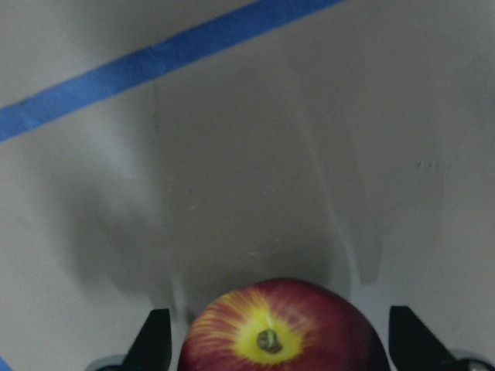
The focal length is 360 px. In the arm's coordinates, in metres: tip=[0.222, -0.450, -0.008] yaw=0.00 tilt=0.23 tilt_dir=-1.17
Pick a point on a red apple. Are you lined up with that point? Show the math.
Red apple: pixel (279, 324)
Where the gripper would land: (277, 315)
Gap right in the picture ≈ -0.006 m
Gap up in the picture ≈ 0.029 m (measured in the arm's xy plane; from this camera angle, the point appears below the landing spot)
Picture right, in the arm's axes = (cos(yaw), sin(yaw)) = (cos(0.00), sin(0.00)) = (1.000, 0.000)
Picture up, in the arm's axes = (-sin(yaw), cos(yaw)) = (0.000, 1.000)
Move = gap right · picture right + gap up · picture up = -0.006 · (1.000, 0.000) + 0.029 · (0.000, 1.000) = (-0.006, 0.029) m
Target = tip + move = (0.222, -0.450) + (-0.006, 0.029) = (0.216, -0.421) m
Length of the move = √((-0.006)² + 0.029²) = 0.030 m
Lined up (within 0.02 m)? 0.030 ≥ 0.02, so no
